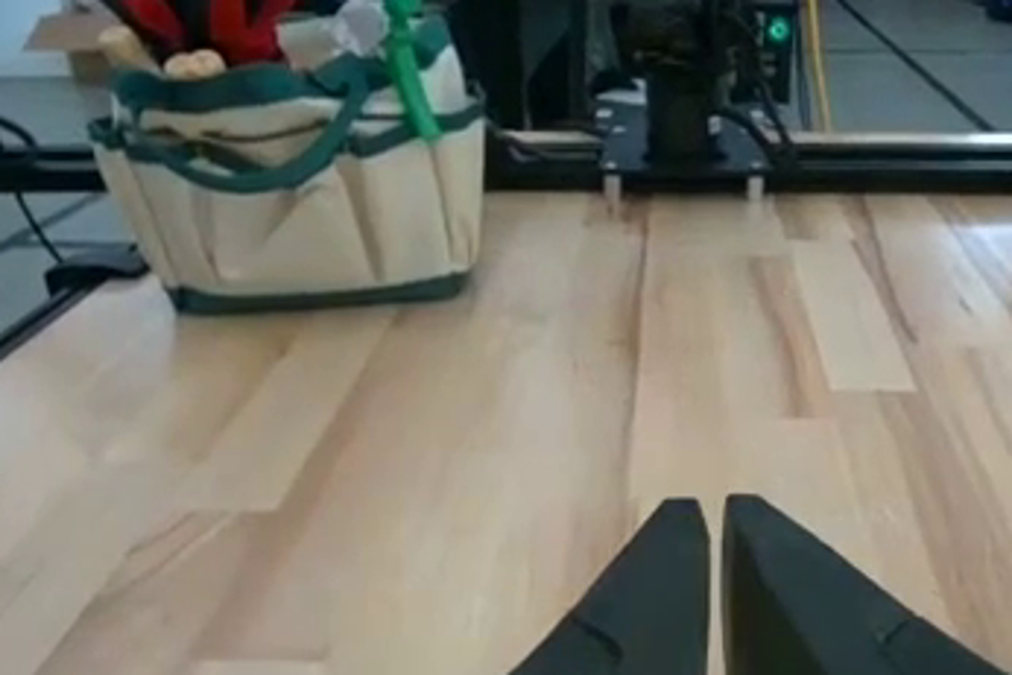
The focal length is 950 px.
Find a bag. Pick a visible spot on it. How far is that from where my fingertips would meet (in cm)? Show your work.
Where the fingertips would meet: pixel (715, 536), depth ≈ 10.9 cm
Bag: pixel (296, 194), depth ≈ 48.9 cm
Ahead = object depth - fingertip depth = 48.9 - 10.9 = 38.0 cm
Right of the fingertips ≈ -17.9 cm
Down from the fingertips ≈ -11.2 cm
Distance = √(ahead² + right² + down²) = √(38.0² + (-17.9)² + (-11.2)²) = 43.5 cm
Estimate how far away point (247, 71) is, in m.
0.454
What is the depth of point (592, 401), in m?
0.447
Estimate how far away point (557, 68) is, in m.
1.286
